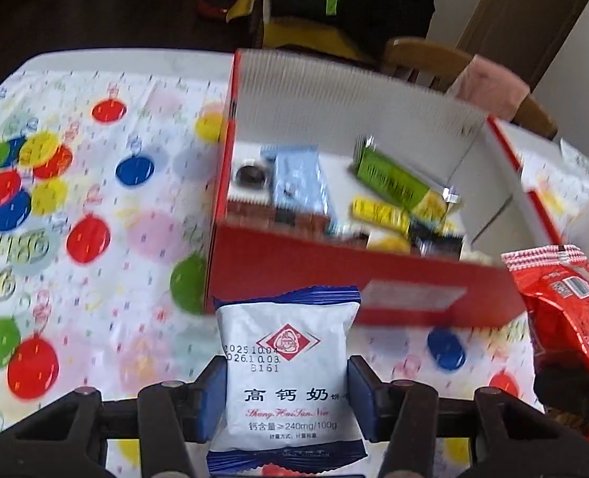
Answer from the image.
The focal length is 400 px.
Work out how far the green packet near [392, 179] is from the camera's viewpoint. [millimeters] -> 388 millimeters.
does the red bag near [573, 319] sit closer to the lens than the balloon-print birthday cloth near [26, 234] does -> Yes.
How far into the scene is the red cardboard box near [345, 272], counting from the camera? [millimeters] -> 241 millimeters.
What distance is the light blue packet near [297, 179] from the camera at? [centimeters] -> 37.4 centimeters.
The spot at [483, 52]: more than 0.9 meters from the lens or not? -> Yes.
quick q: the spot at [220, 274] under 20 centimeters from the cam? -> No.
